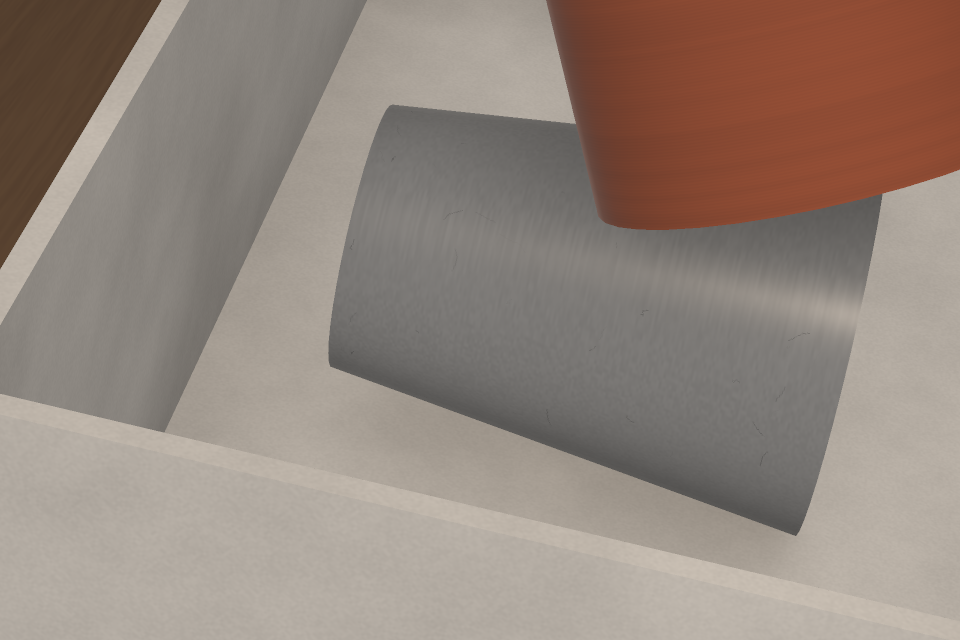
Say whether the point at column 830, row 636 sits closer to the lens than the cup at column 599, row 312 does. Return JSON.
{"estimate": true}
What's the distance to the point at column 345, row 299 from the camera position in meters? Return JSON.
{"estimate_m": 0.571}
Tell me the distance from the viewpoint to the point at column 475, row 354. In meters, please. Return JSON.
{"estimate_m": 0.568}
Quick one: depth of the point at column 558, row 90 in meters? Return JSON.
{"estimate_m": 0.740}
Which of these is closer to the viewer: the point at column 908, row 15 or the point at column 548, row 357? Return JSON.
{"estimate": "point at column 908, row 15"}
Estimate how far from the lens the point at column 214, row 441 is. In meters, please. Return JSON.
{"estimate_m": 0.599}
Work out how far the point at column 908, row 15 is from the cup at column 599, row 312. In meters, please. Return JSON.
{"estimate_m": 0.102}
Estimate the distance that separates the point at column 214, row 441 and the point at column 548, row 357. In meters, please. Return JSON.
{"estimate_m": 0.082}
